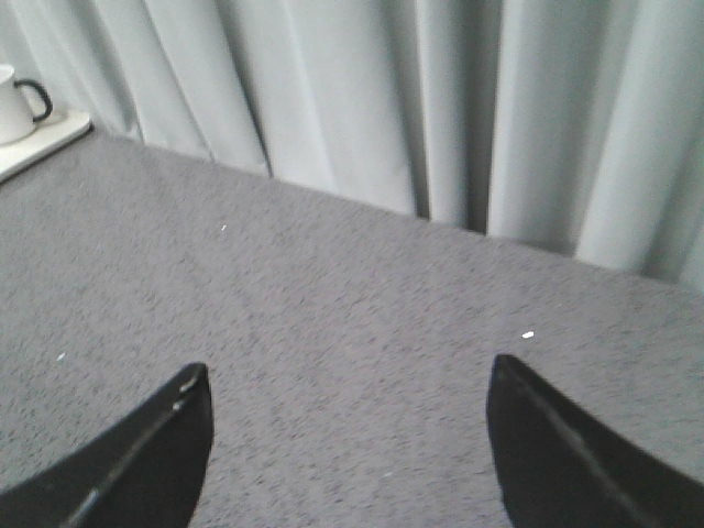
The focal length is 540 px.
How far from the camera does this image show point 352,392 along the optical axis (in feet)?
1.341

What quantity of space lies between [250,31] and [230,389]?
0.344 metres

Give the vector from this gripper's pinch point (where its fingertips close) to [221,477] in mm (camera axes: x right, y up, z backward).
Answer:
(-89, -122, -254)

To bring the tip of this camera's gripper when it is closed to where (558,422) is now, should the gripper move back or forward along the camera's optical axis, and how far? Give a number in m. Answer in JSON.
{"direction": "back", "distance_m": 0.032}

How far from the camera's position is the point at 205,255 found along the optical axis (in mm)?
561

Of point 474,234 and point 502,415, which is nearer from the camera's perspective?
point 502,415

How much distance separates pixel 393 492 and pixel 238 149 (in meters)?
0.438

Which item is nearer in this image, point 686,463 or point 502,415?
point 502,415

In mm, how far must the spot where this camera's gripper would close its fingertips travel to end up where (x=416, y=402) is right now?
294

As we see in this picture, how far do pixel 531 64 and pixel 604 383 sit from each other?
242 millimetres

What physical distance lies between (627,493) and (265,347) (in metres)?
0.405

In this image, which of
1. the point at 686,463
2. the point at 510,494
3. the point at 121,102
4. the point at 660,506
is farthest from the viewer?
the point at 121,102

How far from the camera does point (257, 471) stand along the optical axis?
0.371m

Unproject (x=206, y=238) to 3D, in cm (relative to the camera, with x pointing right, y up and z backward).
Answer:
(-15.3, 1.4, -58.4)

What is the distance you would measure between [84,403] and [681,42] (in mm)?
501

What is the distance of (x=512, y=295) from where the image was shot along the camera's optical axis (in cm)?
46.2

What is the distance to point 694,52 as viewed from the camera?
1.151 ft

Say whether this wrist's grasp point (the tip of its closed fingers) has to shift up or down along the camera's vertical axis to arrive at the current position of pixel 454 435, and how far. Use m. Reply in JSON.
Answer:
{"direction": "down", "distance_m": 0.094}

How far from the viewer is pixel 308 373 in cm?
42.8

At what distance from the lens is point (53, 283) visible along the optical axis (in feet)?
1.830

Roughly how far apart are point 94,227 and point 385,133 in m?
0.355

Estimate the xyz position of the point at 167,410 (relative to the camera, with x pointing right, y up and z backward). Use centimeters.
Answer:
(-3.0, -2.6, -9.0)

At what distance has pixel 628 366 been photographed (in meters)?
0.397

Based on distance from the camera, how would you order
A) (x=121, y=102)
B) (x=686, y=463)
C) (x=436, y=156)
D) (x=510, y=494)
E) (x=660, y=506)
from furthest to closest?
(x=121, y=102)
(x=436, y=156)
(x=686, y=463)
(x=510, y=494)
(x=660, y=506)

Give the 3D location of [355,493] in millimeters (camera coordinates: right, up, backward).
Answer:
(5, -156, -351)

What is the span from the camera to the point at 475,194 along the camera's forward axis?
21.58 inches

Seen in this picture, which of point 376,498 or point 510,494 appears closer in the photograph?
point 510,494
